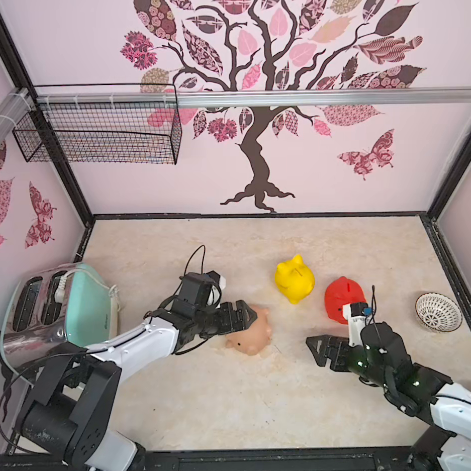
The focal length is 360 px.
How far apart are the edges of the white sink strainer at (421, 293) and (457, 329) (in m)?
0.122
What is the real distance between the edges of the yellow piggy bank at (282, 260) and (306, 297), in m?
0.119
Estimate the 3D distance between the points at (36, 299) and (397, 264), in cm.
97.4
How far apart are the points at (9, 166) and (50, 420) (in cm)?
65.0
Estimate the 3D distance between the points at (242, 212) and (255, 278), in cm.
28.9
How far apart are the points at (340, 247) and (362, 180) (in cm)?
24.2
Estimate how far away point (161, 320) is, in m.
0.646
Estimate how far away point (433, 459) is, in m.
0.642
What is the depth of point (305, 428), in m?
0.818
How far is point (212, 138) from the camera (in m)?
1.060
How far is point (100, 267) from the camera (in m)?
1.105
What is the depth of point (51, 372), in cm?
46.2
